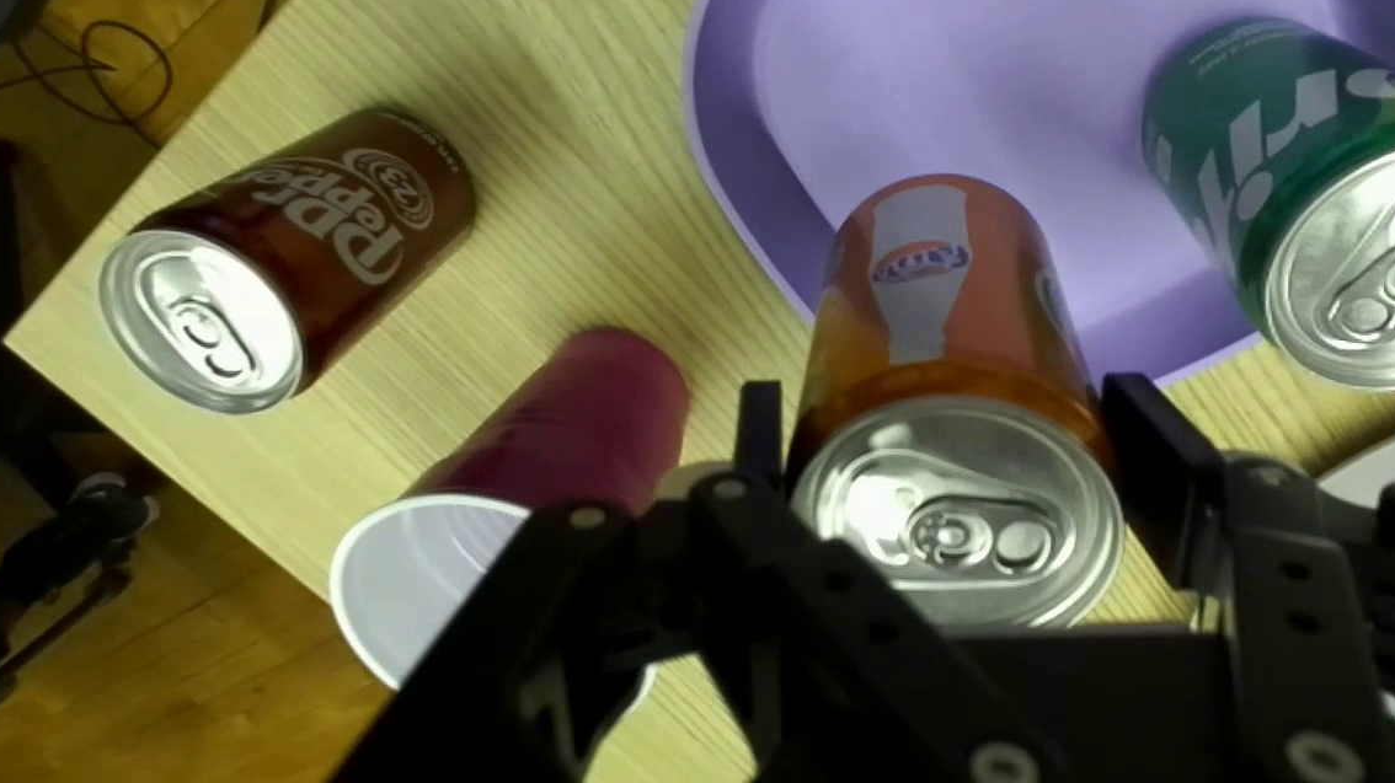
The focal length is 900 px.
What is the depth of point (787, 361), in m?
0.330
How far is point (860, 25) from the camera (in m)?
0.267
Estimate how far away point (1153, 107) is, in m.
0.252
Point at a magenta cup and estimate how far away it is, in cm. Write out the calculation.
Location: (582, 436)
Edge pixels: (352, 645), (674, 365)
Span in pixels = sqrt((674 - 352)^2 + (645 - 365)^2) = 427 px
Physical span: about 13.5 cm
Distance from the camera = focal length * physical span / span in pixels = 900 * 13.5 / 427 = 28.5 cm
